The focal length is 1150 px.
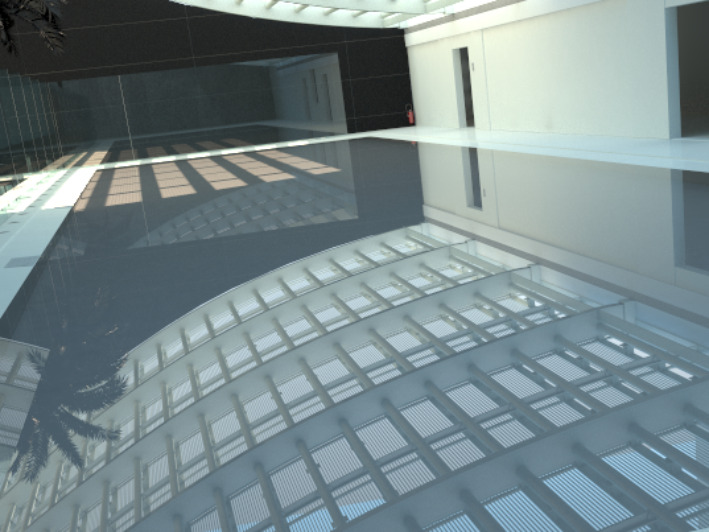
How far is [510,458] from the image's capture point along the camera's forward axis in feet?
15.9

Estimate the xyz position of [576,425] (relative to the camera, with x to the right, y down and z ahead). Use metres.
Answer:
(1.01, 0.72, 5.18)

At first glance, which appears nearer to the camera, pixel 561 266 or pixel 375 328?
pixel 375 328

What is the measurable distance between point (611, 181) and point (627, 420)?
36.1 feet

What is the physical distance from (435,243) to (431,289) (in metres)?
2.64

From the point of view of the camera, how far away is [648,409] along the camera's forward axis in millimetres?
5280

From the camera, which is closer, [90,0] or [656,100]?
[656,100]

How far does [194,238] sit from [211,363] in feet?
24.7

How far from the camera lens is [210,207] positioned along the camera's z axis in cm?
1892

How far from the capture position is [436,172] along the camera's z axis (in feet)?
68.3

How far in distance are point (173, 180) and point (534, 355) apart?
70.4ft

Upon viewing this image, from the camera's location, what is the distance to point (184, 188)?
79.6 ft

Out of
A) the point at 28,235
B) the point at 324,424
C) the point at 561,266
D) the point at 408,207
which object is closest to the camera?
the point at 324,424

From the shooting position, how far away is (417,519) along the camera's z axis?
4264 mm

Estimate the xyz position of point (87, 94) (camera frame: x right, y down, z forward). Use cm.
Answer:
(-835, -523, 3857)

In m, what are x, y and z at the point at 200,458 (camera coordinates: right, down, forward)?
(-0.73, 0.90, 5.41)

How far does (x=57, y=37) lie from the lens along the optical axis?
121 ft

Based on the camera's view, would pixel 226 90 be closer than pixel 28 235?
No

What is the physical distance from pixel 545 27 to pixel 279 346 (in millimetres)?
21305

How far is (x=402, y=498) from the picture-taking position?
452cm

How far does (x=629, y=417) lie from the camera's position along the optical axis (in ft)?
17.0

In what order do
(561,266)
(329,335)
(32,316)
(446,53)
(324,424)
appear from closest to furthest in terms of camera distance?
(324,424)
(329,335)
(561,266)
(32,316)
(446,53)

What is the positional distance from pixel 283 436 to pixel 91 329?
4014 mm
